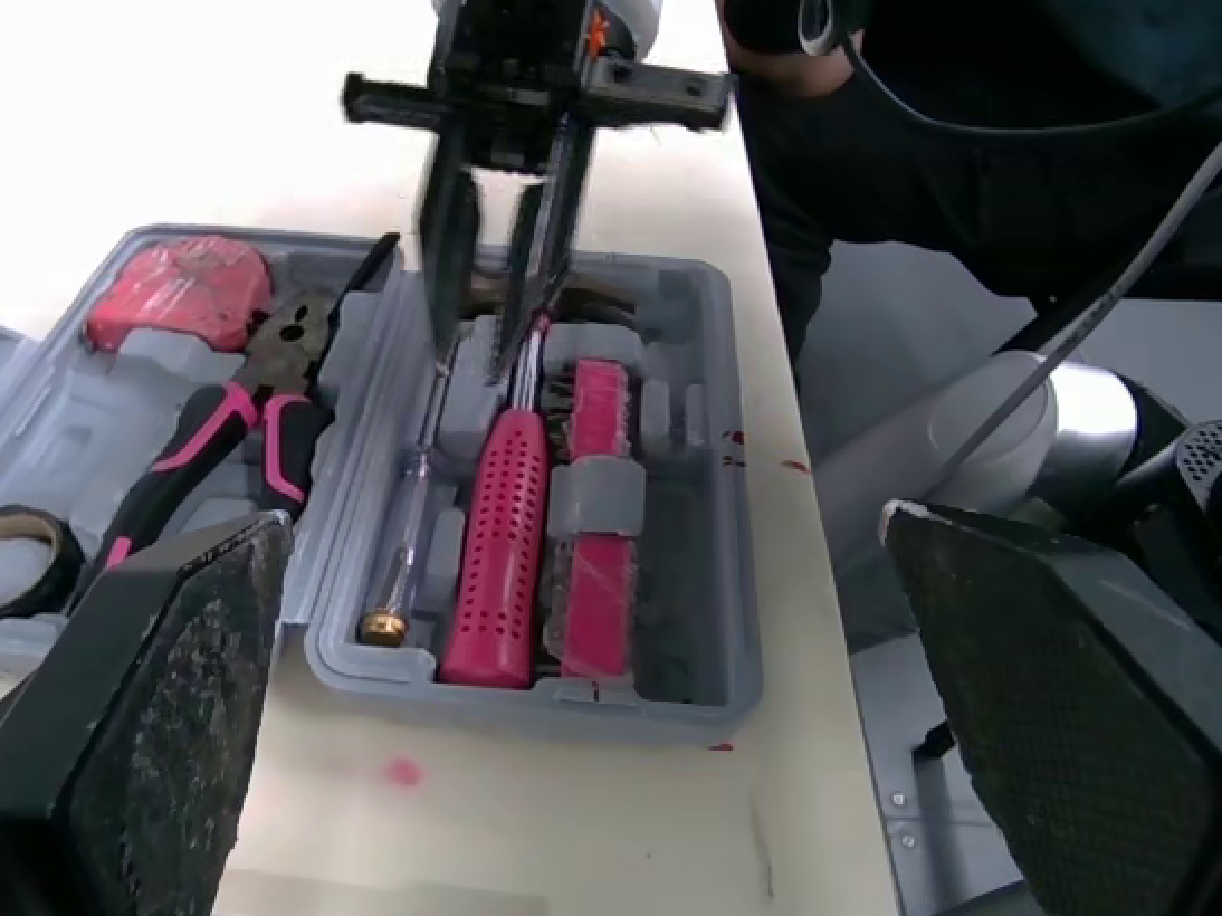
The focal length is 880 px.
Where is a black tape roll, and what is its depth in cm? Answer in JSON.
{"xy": [1, 566], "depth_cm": 24.5}
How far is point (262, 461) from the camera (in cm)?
27.1
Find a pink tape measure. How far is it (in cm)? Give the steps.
Position in the image: (177, 289)
Edges: (101, 293), (271, 293)
Apparent span = 271 − 101 = 170 px
Real span ≈ 6.4 cm
Depth = focal length × real span / apparent span = 880 × 6.4 / 170 = 33.1 cm
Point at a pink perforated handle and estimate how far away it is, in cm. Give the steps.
Position in the image: (503, 541)
Edges: (465, 544), (538, 551)
Apparent span = √((538 − 465)² + (551 − 544)²) = 73 px
Real span ≈ 2.1 cm
Depth = focal length × real span / apparent span = 880 × 2.1 / 73 = 25.3 cm
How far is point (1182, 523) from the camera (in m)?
0.336
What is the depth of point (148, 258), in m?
0.342
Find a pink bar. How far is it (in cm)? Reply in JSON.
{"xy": [599, 606], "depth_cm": 23.9}
